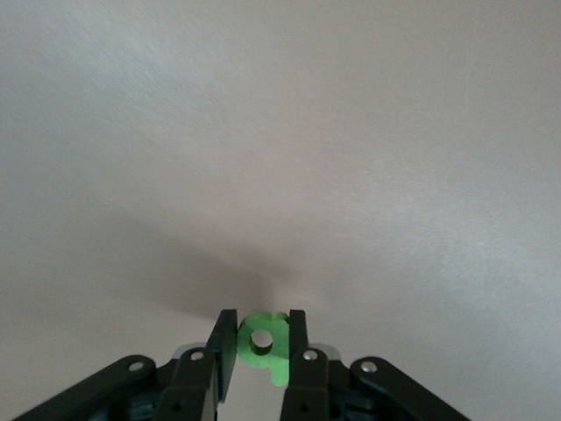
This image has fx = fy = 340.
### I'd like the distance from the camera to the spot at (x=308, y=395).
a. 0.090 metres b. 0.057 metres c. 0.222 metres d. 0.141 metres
a

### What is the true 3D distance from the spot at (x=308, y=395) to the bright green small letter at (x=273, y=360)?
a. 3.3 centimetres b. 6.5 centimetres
b

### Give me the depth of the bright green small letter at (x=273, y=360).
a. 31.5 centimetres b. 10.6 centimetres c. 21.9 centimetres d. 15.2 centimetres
d

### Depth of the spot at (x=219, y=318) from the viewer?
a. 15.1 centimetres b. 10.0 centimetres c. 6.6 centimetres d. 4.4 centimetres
a

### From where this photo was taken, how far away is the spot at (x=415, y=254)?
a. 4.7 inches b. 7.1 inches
b

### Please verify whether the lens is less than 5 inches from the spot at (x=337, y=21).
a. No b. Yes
a

